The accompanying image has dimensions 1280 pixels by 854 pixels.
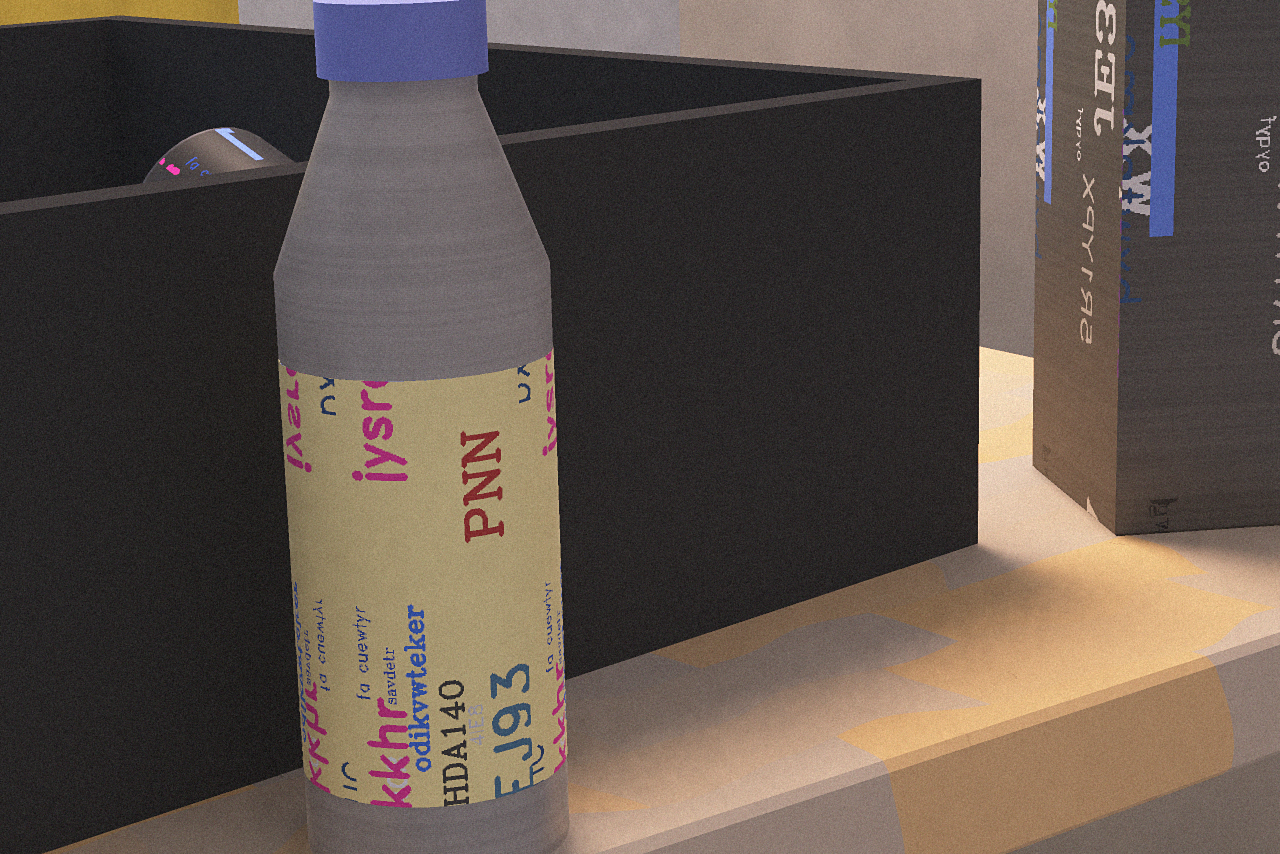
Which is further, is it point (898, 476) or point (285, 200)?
point (898, 476)

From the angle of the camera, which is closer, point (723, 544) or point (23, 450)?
point (23, 450)

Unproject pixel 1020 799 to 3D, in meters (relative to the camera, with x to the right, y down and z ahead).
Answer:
(0.080, 0.078, 0.521)

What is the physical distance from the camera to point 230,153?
2.330 ft

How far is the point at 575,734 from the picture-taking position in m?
0.516

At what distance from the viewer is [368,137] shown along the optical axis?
0.422 metres

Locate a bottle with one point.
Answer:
[420, 454]

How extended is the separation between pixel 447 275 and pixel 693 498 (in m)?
0.159

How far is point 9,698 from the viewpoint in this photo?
452 mm

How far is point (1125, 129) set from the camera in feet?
2.031

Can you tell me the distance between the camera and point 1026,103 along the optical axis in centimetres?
96.1

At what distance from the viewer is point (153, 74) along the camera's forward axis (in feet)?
2.840

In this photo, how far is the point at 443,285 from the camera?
0.420 m

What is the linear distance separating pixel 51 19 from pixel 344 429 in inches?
34.51

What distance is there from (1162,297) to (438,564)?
0.268 m

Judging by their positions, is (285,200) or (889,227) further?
(889,227)

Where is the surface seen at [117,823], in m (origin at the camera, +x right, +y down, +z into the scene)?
(-0.100, 0.076, 0.473)

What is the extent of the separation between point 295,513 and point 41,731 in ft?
0.217
